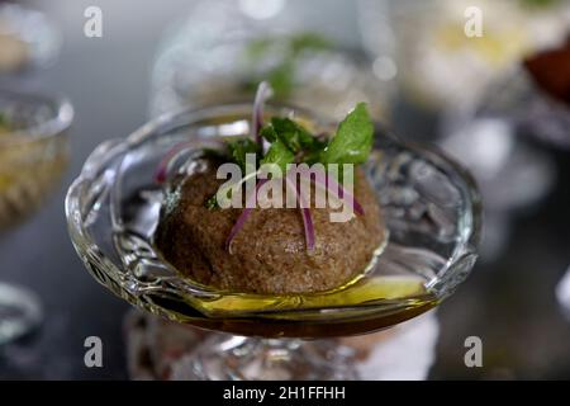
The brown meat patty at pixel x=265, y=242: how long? 6.6 cm
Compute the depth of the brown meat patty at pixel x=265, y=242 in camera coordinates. 42.5 cm
